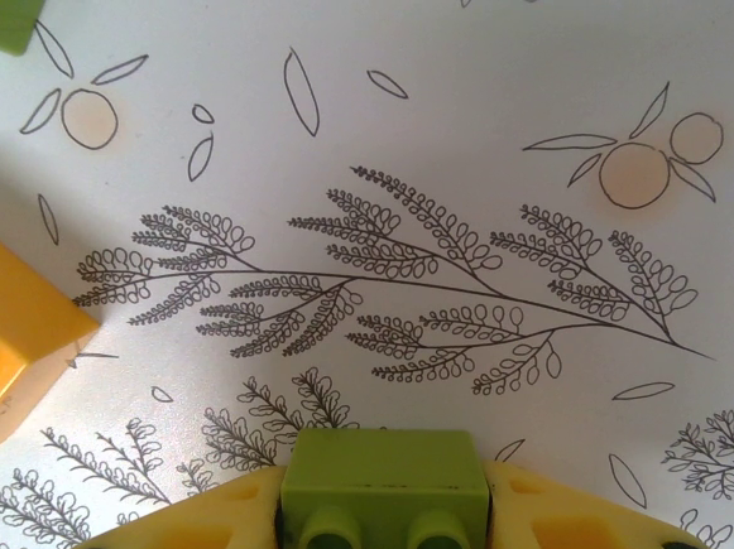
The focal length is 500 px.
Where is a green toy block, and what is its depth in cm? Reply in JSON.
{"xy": [387, 507], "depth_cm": 7.5}
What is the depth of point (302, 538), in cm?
7.3
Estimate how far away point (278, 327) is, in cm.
8.8
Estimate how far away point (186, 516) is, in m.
0.07
